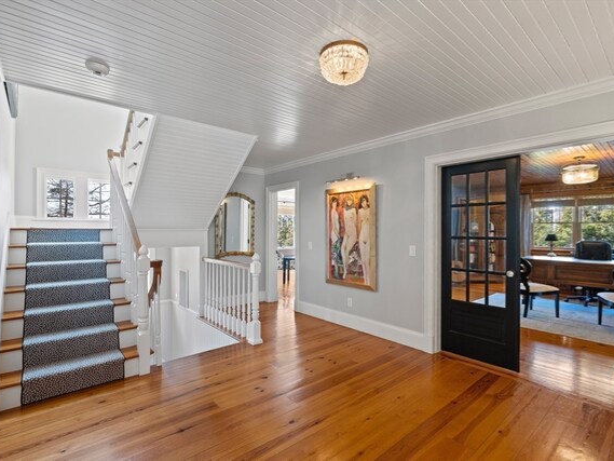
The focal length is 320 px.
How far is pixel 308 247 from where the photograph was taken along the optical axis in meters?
5.16

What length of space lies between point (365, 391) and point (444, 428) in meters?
0.68

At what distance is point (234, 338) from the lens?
13.3ft

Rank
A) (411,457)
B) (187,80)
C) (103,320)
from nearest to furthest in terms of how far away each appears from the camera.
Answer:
(411,457) → (187,80) → (103,320)

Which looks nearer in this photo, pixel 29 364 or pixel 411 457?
pixel 411 457

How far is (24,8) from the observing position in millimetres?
1698

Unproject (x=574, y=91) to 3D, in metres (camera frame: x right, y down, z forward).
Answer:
(2.18, -1.13, 2.53)

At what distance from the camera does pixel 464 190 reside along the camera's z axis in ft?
11.1

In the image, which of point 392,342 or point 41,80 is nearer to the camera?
point 41,80

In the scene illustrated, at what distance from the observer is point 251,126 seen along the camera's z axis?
3.59 metres

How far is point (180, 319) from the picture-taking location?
545 centimetres

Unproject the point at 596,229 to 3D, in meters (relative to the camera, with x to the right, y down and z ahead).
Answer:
(6.56, -0.03, 7.04)

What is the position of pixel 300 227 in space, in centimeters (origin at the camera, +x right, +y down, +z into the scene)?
(-10, -5, 530)

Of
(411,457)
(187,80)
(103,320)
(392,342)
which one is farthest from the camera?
(392,342)

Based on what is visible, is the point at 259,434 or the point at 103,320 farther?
the point at 103,320

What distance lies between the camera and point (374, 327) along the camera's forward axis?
13.4ft

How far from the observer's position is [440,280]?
354 centimetres

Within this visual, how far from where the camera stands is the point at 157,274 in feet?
12.3

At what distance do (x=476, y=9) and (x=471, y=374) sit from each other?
2.95m

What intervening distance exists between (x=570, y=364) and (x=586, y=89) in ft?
8.65

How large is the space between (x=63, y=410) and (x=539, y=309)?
6553mm

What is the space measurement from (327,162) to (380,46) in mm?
2840

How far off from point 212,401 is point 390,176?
306 cm
